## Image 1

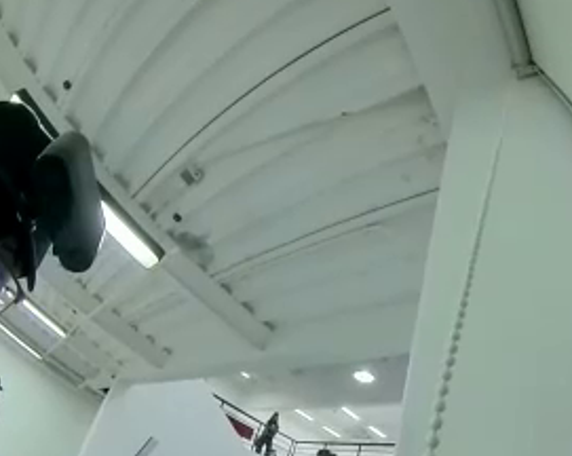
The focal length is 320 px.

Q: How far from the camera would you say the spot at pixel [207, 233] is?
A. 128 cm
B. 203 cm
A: B
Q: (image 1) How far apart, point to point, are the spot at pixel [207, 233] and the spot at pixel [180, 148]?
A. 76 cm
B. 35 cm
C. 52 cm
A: C
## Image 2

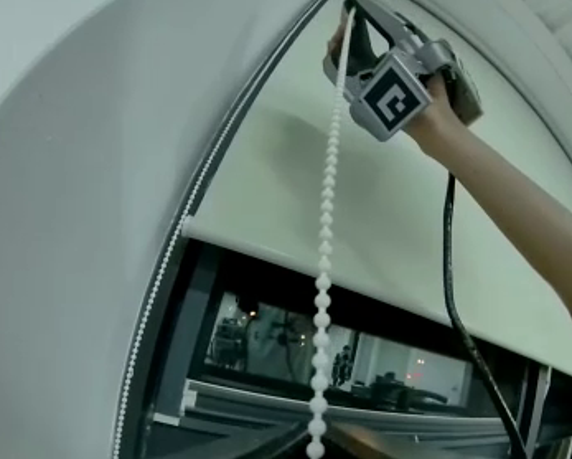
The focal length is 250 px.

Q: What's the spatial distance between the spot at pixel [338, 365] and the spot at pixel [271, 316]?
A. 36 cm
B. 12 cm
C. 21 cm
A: B
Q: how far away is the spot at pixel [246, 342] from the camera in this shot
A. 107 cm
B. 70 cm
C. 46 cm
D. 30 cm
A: D
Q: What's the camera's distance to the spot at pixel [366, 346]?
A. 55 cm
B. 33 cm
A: B
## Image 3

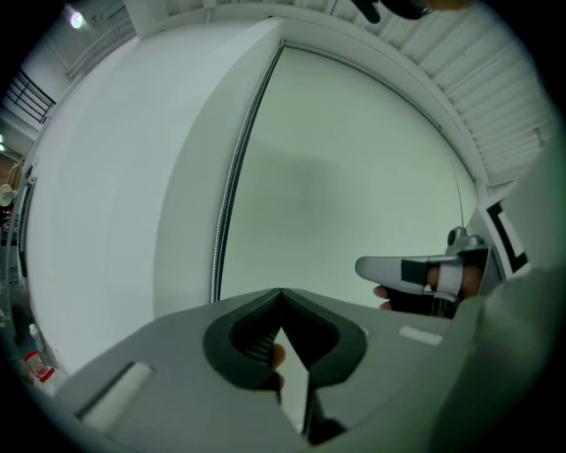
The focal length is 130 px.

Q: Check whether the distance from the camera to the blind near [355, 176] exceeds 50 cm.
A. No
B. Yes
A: A
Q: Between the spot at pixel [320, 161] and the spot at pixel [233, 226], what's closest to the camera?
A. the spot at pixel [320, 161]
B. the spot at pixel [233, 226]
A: B
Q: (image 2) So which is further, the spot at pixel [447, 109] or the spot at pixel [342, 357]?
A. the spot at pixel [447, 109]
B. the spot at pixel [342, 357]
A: B
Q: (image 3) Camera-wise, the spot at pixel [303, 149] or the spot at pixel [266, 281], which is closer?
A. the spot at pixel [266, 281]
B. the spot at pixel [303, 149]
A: A
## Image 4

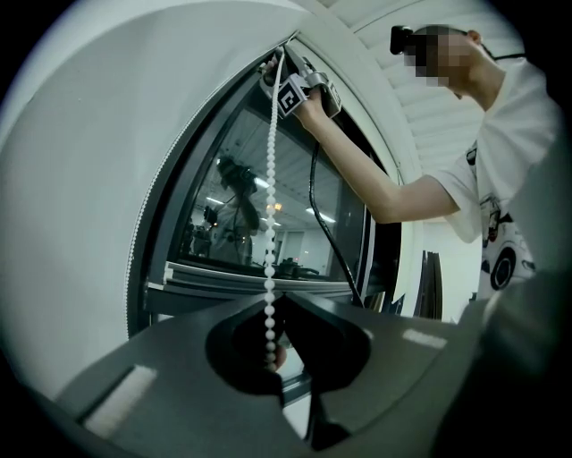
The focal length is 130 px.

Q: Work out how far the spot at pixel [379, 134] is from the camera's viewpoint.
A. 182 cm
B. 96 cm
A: B
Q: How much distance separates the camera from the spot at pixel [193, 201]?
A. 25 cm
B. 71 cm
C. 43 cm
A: A
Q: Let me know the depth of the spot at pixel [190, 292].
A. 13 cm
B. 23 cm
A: B
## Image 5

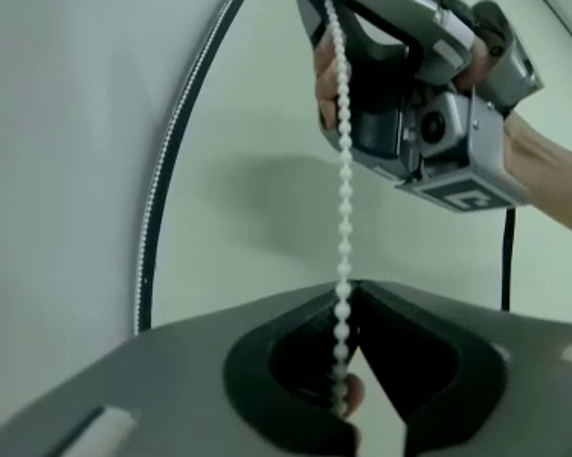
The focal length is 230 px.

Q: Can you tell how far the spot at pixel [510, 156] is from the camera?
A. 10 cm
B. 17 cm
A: A
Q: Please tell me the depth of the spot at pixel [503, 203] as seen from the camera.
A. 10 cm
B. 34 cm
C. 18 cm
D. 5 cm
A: A
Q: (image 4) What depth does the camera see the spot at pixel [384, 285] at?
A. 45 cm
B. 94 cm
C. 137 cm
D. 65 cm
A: C
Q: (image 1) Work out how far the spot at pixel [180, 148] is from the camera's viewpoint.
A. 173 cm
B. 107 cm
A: A
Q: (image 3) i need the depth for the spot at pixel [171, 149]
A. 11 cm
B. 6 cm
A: A
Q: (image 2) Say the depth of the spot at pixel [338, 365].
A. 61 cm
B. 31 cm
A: B
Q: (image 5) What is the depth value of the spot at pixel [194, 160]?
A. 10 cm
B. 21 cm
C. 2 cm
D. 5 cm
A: B
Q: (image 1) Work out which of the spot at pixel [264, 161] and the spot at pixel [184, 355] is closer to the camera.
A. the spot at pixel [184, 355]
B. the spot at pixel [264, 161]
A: B
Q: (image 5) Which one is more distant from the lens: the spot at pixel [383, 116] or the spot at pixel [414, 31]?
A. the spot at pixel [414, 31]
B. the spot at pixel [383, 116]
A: B
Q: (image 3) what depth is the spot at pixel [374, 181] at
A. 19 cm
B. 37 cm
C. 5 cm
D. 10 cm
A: B
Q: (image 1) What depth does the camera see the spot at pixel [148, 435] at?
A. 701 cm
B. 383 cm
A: B
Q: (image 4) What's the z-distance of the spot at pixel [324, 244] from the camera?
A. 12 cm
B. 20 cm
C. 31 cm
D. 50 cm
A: D
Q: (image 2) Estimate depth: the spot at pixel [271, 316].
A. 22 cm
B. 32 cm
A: B
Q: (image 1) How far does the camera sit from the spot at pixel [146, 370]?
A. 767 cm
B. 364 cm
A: B
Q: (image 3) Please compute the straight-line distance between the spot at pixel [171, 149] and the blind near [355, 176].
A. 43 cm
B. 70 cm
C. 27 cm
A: A
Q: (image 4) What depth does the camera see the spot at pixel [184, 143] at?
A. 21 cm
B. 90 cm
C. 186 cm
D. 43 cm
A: A
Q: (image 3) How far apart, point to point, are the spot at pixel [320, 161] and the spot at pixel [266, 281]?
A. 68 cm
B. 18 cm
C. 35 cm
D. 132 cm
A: C
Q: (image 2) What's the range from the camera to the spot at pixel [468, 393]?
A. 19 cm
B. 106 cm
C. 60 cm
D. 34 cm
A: D
